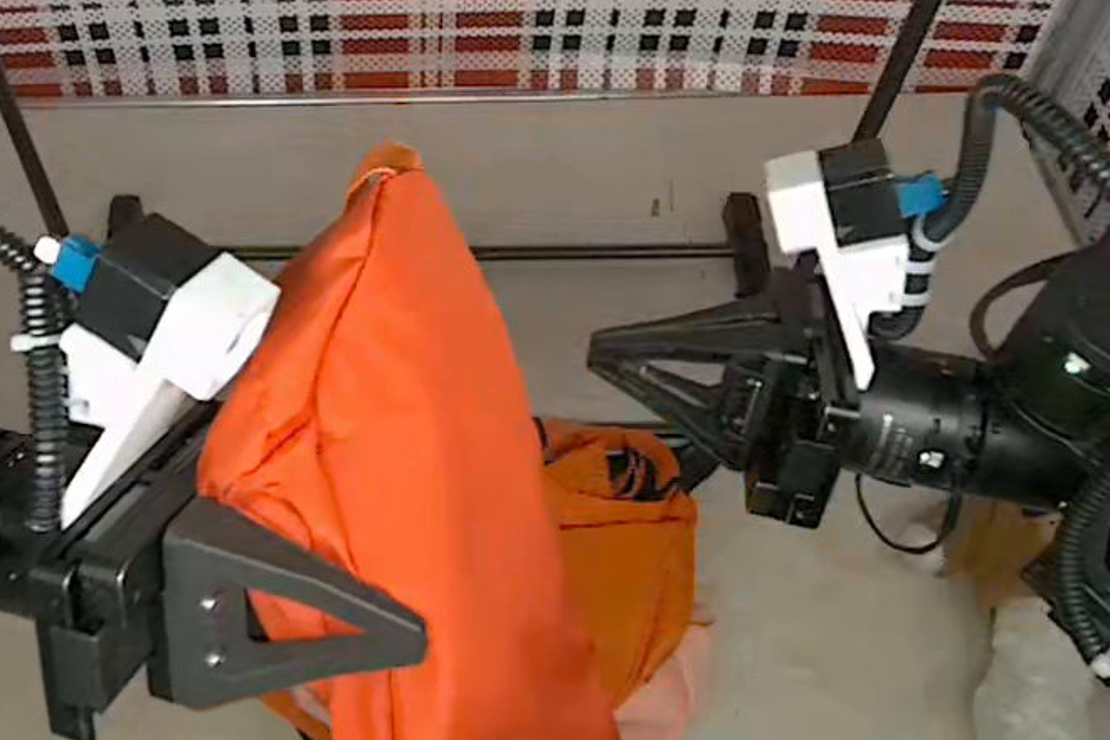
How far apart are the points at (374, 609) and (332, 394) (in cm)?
6.3
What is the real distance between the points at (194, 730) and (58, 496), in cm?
56.5
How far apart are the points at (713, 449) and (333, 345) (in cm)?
22.4
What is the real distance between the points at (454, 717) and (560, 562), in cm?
7.1
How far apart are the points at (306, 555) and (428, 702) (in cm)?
5.7
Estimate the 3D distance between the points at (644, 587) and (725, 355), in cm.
39.9
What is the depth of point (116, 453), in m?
0.354
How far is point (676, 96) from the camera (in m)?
1.284
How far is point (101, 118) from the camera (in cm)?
128.0
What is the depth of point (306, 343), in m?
0.363
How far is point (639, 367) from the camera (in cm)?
53.8
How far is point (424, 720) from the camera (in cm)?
36.5
